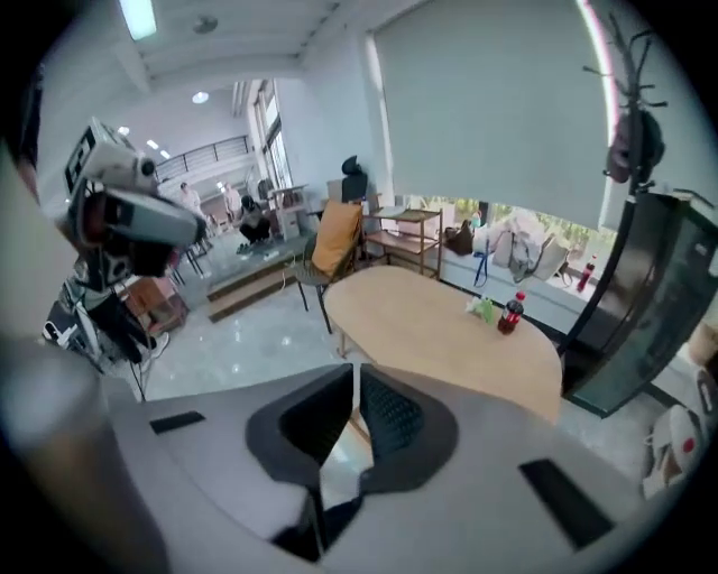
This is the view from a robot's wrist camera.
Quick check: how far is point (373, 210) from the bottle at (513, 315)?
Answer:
Somewhere around 139 cm.
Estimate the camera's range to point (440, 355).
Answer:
The depth is 48 cm.
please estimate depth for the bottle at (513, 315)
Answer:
44 cm, roughly.
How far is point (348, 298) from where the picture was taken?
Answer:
It's about 80 cm away.
